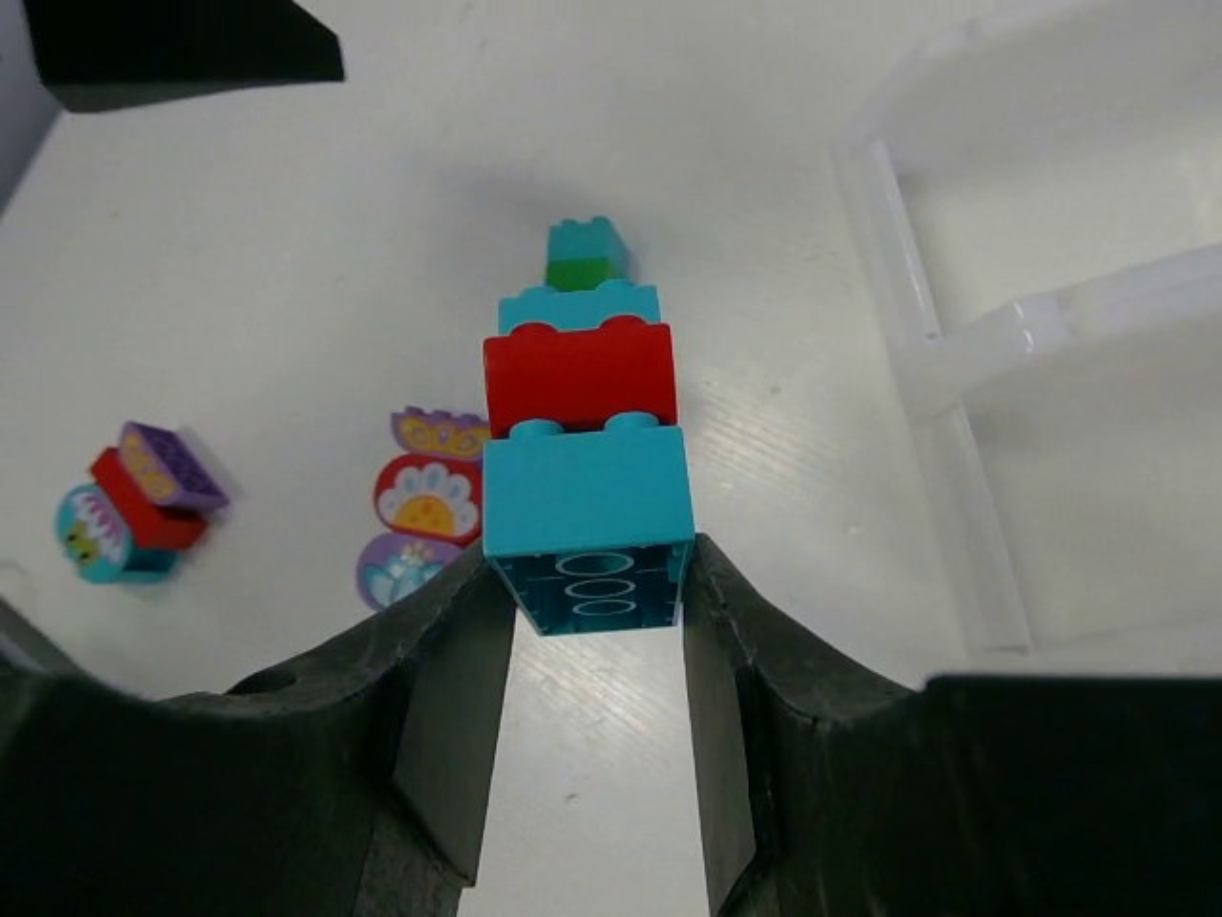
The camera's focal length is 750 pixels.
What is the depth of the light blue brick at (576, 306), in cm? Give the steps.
Physical size: about 3.1 cm
Endpoints: (499, 314), (657, 299)
Size in pixels = sqrt((657 - 499)^2 + (314 - 299)^2) = 159 px
Depth = focal length * physical size / size in pixels = 750 * 3.1 / 159 = 14.6 cm
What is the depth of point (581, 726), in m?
0.350
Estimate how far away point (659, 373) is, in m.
0.127
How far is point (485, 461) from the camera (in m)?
0.118
